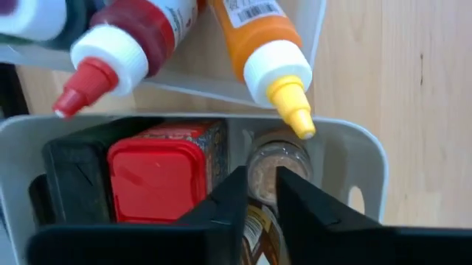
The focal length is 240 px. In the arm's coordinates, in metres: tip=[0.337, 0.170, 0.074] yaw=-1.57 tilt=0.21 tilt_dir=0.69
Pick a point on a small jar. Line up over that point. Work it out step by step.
Small jar: at (279, 151)
Where the gripper would land: (262, 162)
Offset right in the image ≈ 0.009 m
Offset up in the image ≈ 0.008 m
Image right, in the arm's axes = (cos(yaw), sin(yaw)) = (cos(-1.57), sin(-1.57)) = (0.001, -1.000)
Image up, in the arm's axes = (-sin(yaw), cos(yaw)) = (1.000, 0.001)
Move = offset right · image right + offset up · image up = 0.009 · (0.001, -1.000) + 0.008 · (1.000, 0.001) = (0.008, -0.009) m
Target = tip + move = (0.337, 0.170) + (0.008, -0.009) = (0.345, 0.161) m
Length of the move = √(0.008² + (-0.009)²) = 0.012 m
Already lined up (within 0.02 m)? 0.012 < 0.02, so yes
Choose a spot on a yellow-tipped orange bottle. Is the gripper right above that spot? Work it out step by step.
Yellow-tipped orange bottle: at (271, 65)
Where the gripper would land: (262, 162)
Offset right in the image ≈ 0.004 m
Offset up in the image ≈ 0.049 m
Image right, in the arm's axes = (cos(yaw), sin(yaw)) = (cos(-1.57), sin(-1.57)) = (0.001, -1.000)
Image up, in the arm's axes = (-sin(yaw), cos(yaw)) = (1.000, 0.001)
Move = offset right · image right + offset up · image up = 0.004 · (0.001, -1.000) + 0.049 · (1.000, 0.001) = (0.049, -0.004) m
Target = tip + move = (0.337, 0.170) + (0.049, -0.004) = (0.386, 0.166) m
Length of the move = √(0.049² + (-0.004)²) = 0.049 m
Lined up (within 0.02 m)? 0.049 ≥ 0.02, so no
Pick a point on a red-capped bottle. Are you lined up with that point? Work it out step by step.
Red-capped bottle: at (120, 52)
Where the gripper would land: (262, 162)
Offset right in the image ≈ -0.057 m
Offset up in the image ≈ 0.055 m
Image right, in the arm's axes = (cos(yaw), sin(yaw)) = (cos(-1.57), sin(-1.57)) = (0.001, -1.000)
Image up, in the arm's axes = (-sin(yaw), cos(yaw)) = (1.000, 0.001)
Move = offset right · image right + offset up · image up = -0.057 · (0.001, -1.000) + 0.055 · (1.000, 0.001) = (0.055, 0.057) m
Target = tip + move = (0.337, 0.170) + (0.055, 0.057) = (0.392, 0.227) m
Length of the move = √(0.055² + 0.057²) = 0.079 m
Lined up (within 0.02 m)? 0.079 ≥ 0.02, so no
